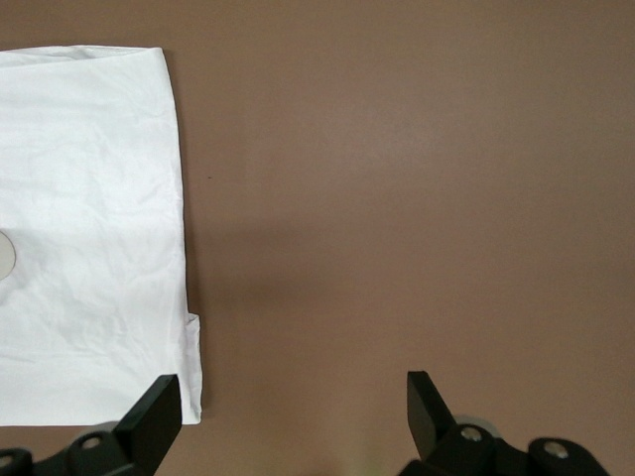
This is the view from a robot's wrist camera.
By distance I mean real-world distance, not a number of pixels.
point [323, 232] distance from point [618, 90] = 0.489 m.
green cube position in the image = Green cube not found.
